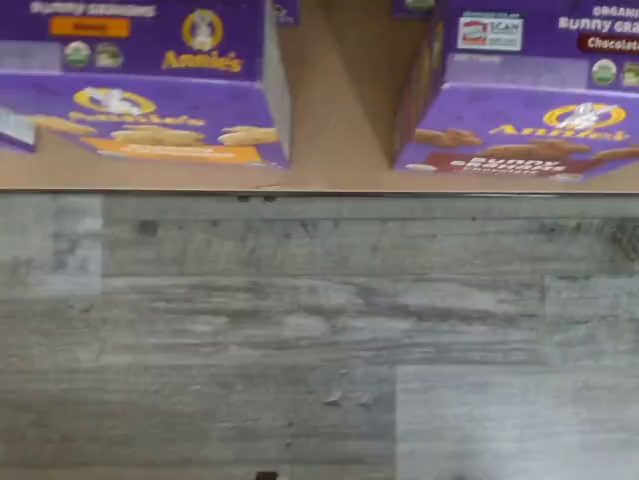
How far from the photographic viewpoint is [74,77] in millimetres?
248

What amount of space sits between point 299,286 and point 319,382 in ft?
0.270

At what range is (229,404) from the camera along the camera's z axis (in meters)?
0.506

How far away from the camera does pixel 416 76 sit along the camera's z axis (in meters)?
0.323

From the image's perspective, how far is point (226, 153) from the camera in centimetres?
38.5

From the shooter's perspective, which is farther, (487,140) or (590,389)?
(590,389)

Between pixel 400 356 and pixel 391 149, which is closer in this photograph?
pixel 391 149

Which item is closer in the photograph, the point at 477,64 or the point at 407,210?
the point at 477,64

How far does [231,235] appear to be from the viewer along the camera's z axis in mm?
511

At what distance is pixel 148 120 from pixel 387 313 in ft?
0.904

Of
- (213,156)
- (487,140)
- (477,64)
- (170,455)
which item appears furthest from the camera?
(170,455)

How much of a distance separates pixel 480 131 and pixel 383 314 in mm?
234

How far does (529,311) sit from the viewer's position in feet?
1.671

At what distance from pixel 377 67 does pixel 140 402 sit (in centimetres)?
33.1

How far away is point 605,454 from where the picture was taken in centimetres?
50.6

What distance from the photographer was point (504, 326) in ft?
1.669

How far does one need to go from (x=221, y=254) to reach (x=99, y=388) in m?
0.150

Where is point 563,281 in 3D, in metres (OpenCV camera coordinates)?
(0.199, 0.026, 0.510)

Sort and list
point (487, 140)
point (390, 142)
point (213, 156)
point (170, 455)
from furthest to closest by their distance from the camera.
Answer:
point (170, 455), point (390, 142), point (213, 156), point (487, 140)

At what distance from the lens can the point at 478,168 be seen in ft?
1.314

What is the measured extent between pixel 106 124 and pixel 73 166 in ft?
0.469

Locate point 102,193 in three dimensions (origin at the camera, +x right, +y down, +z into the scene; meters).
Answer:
(-0.191, -0.049, 0.512)

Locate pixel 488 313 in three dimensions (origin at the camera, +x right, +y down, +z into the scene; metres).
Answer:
(0.136, 0.053, 0.509)
